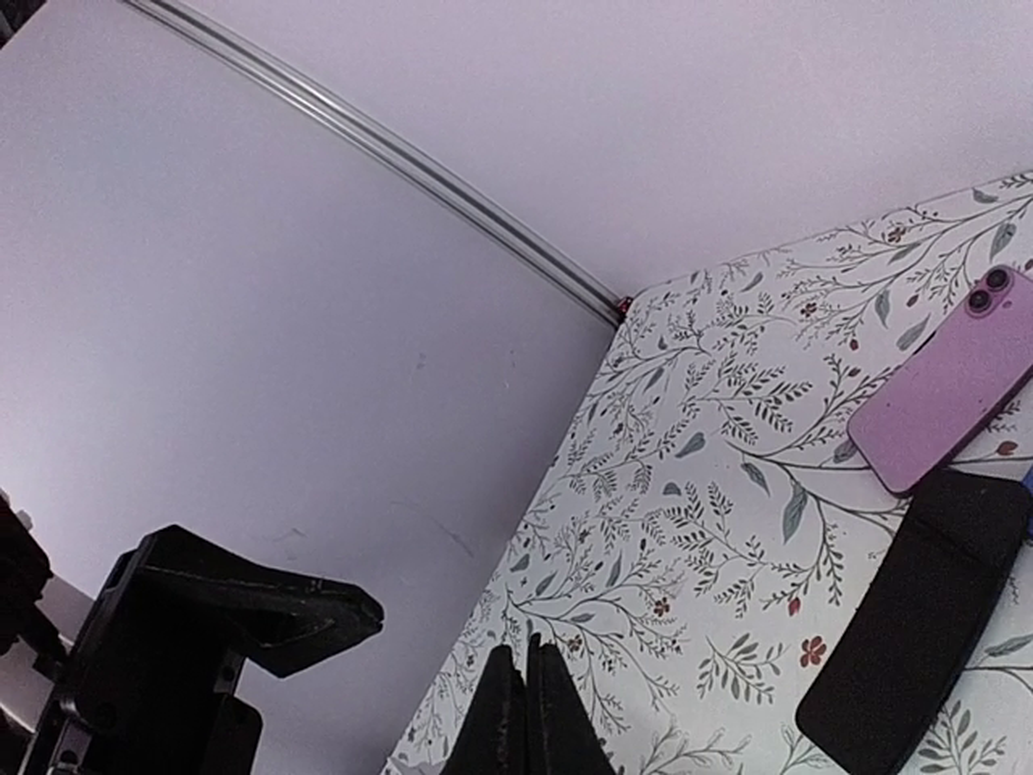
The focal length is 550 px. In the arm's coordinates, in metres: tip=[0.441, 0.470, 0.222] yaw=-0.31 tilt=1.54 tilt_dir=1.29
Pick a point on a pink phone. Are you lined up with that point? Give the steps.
Pink phone: pixel (974, 364)
Going straight down, the gripper lands at: (911, 768)
Offset right in the image ≈ 0.145 m
Offset up in the image ≈ 0.146 m
Image right, in the arm's axes = (cos(yaw), sin(yaw)) = (cos(-0.31), sin(-0.31)) = (0.952, -0.305)
Image up, in the arm's axes = (-sin(yaw), cos(yaw)) = (0.305, 0.952)
Move = offset right × image right + offset up × image up = 0.145 × (0.952, -0.305) + 0.146 × (0.305, 0.952) = (0.183, 0.095) m
Target = tip + move = (0.441, 0.470) + (0.183, 0.095) = (0.624, 0.565) m
Length of the move = √(0.183² + 0.095²) = 0.206 m
Lined up (within 0.02 m)? 0.206 ≥ 0.02, so no
